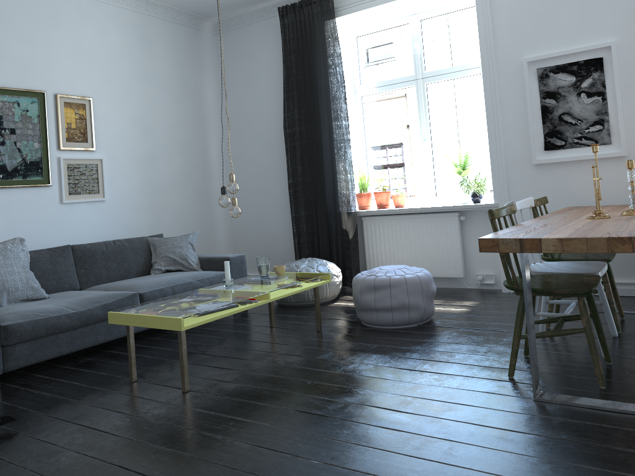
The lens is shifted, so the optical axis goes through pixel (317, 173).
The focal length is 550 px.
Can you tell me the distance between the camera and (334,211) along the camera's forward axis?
18.0 ft

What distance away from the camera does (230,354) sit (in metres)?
3.46

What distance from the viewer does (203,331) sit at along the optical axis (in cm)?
415

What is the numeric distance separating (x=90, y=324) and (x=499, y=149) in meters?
3.47

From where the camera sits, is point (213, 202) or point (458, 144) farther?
point (213, 202)

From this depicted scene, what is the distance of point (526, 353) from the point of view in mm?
2948

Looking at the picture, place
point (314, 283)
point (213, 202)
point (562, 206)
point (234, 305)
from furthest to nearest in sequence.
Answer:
1. point (213, 202)
2. point (562, 206)
3. point (314, 283)
4. point (234, 305)

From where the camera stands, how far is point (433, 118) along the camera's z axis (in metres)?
5.56

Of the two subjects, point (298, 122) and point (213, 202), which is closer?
point (298, 122)

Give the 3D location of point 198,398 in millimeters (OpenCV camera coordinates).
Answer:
(-593, 1123, 2713)

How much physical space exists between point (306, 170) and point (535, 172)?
2.24 m

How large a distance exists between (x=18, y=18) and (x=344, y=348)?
3.77 meters

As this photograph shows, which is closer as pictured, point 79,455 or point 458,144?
point 79,455

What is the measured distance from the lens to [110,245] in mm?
4684

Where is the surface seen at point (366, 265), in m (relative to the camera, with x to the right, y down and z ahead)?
(0.49, 0.93, 5.48)

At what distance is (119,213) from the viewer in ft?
17.1

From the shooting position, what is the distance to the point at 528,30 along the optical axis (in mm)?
4579

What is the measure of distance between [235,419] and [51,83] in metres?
3.59

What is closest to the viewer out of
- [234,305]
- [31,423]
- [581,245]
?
[581,245]

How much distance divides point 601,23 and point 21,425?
464 cm

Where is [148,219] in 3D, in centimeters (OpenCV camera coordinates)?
(-170, 46, 550)

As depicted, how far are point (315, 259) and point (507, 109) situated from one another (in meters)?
2.14

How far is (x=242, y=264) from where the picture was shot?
489 cm
